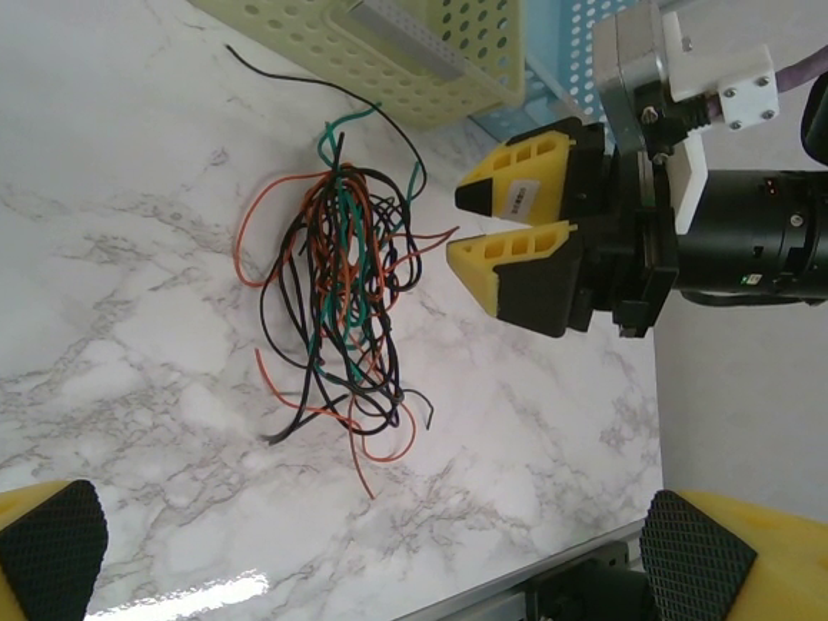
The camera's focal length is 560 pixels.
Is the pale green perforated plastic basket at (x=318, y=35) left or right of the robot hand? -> Left.
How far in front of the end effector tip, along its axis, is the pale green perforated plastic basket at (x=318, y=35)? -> 284 mm.
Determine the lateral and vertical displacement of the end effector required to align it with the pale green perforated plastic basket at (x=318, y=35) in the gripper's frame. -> 34 mm left, 71 mm up.
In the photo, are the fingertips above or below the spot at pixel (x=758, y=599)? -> Above.
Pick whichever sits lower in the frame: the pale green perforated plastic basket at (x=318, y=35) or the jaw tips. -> The jaw tips.
